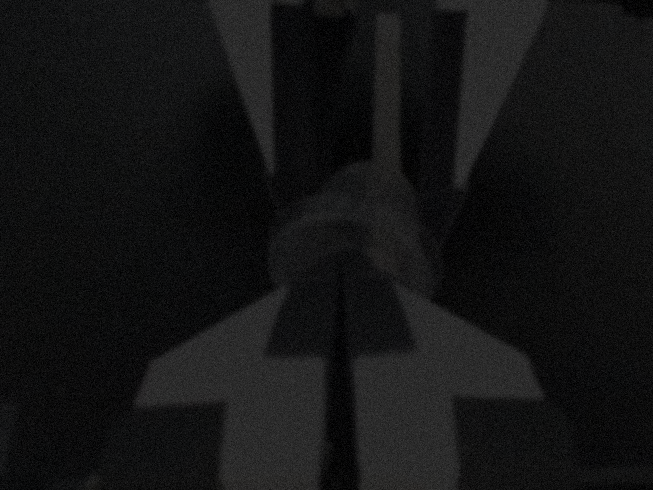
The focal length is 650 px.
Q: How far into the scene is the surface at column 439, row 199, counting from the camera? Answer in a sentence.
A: The camera is 15.7 centimeters from the surface at column 439, row 199.
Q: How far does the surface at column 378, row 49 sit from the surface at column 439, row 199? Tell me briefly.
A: ~9.0 centimeters
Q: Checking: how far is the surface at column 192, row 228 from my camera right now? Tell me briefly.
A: Depth: 19.4 centimeters.
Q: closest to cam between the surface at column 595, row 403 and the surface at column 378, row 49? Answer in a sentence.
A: Pretty sure it's the surface at column 595, row 403.
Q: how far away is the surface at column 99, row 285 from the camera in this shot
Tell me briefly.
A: Around 18.6 centimeters.
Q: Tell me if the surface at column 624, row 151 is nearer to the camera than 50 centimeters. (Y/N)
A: Y
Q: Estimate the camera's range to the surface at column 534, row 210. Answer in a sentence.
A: It's about 20.0 centimeters away.
